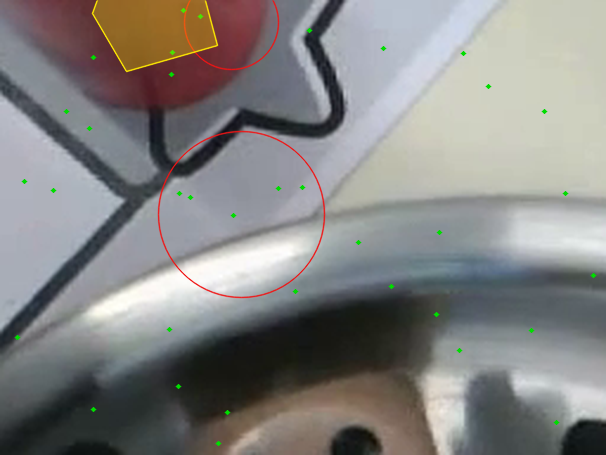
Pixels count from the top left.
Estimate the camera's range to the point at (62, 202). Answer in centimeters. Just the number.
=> 16.4
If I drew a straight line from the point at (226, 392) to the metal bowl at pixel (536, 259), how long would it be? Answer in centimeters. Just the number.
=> 4.2
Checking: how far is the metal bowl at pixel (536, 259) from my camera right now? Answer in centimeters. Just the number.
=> 12.1
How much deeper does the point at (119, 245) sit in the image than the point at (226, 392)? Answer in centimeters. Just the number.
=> 2.4
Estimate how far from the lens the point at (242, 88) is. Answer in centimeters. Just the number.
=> 16.6
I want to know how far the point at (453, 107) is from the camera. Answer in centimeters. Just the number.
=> 16.5
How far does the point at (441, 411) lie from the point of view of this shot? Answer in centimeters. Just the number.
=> 15.8
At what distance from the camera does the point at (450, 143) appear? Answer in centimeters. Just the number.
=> 16.4
